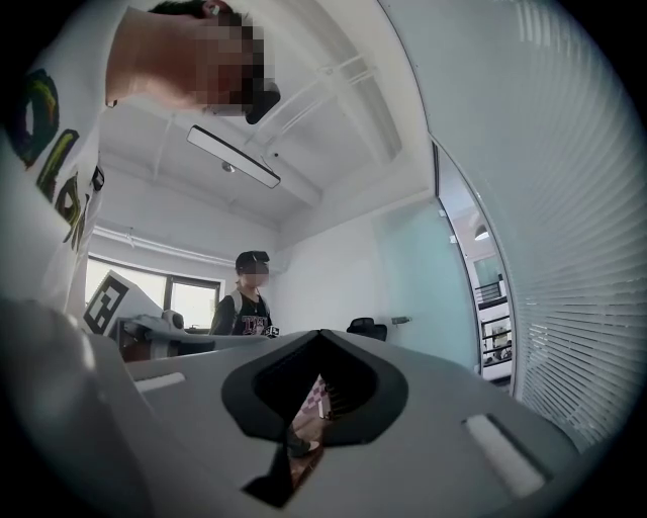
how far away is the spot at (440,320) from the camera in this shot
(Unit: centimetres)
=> 139
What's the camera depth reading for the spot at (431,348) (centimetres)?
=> 136
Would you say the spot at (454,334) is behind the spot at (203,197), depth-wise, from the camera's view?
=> nope
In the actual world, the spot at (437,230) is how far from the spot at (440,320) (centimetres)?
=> 107
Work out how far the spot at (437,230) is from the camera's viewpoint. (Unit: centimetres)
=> 163
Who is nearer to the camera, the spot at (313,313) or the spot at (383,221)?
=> spot at (383,221)
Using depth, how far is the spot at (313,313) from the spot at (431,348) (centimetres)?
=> 174
